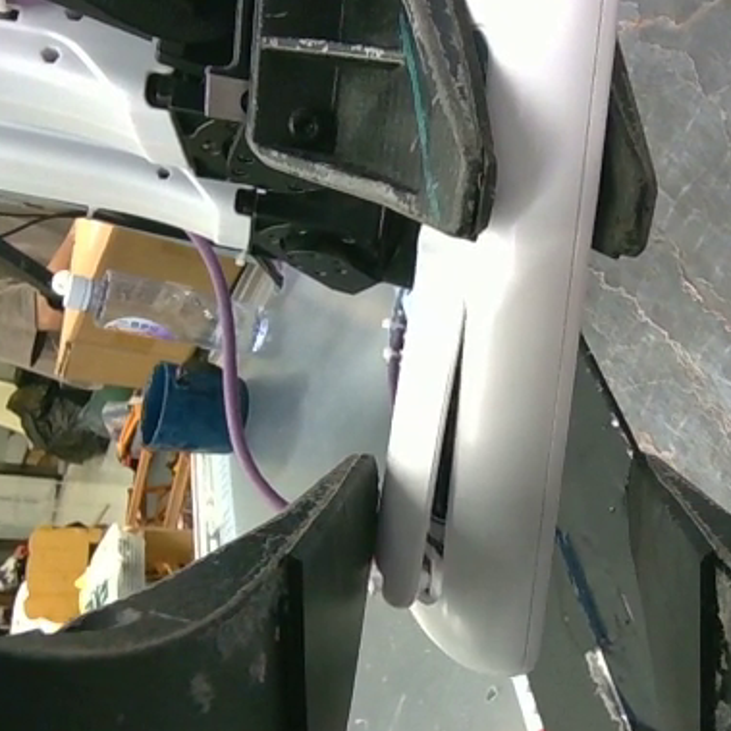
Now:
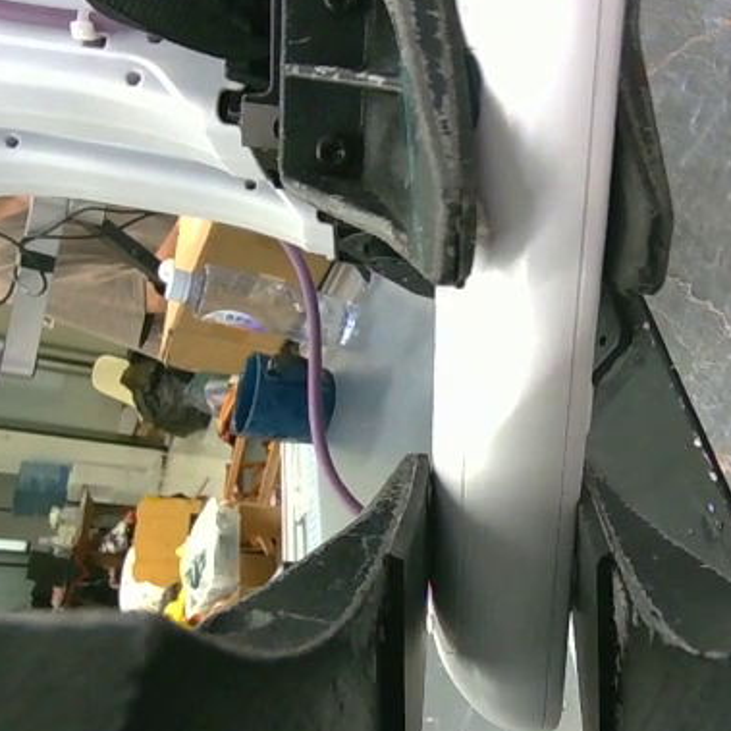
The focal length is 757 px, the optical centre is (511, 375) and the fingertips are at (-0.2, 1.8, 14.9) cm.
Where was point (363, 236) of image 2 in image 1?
[287, 227]
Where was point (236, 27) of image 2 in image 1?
[179, 7]
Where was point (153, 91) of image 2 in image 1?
[72, 70]
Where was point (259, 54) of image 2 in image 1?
[200, 36]
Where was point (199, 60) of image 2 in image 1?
[126, 40]
